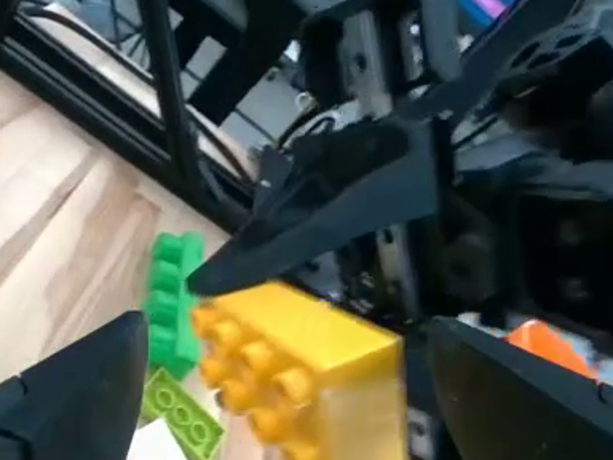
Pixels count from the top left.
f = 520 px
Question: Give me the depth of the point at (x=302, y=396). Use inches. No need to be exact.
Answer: around 4 inches

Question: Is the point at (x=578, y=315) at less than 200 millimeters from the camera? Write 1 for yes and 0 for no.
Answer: 1

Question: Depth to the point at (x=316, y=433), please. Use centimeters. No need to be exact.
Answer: around 10 centimeters

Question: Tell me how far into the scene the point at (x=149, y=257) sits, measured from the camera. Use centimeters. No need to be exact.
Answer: around 43 centimeters

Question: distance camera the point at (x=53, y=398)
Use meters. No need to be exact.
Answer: around 0.06 meters

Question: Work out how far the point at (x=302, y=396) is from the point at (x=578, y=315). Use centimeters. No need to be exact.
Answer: around 11 centimeters

